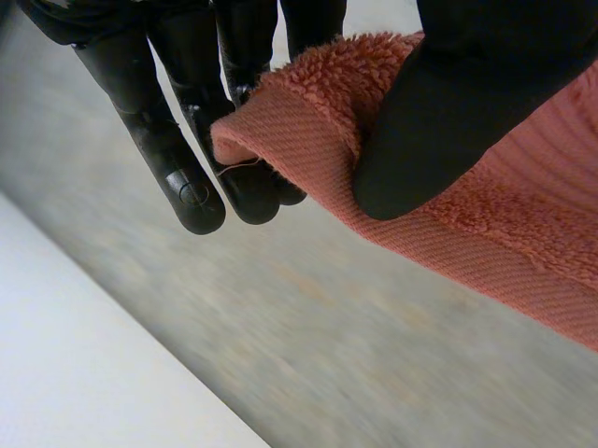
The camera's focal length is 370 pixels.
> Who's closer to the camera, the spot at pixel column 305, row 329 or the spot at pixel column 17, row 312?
spot at pixel column 305, row 329
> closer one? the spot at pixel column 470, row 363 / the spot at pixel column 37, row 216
spot at pixel column 470, row 363
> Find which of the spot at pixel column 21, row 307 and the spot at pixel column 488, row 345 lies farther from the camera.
spot at pixel column 21, row 307
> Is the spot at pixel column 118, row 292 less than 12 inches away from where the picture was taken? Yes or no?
No
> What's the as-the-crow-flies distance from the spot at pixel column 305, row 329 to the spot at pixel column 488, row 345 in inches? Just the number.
9.6
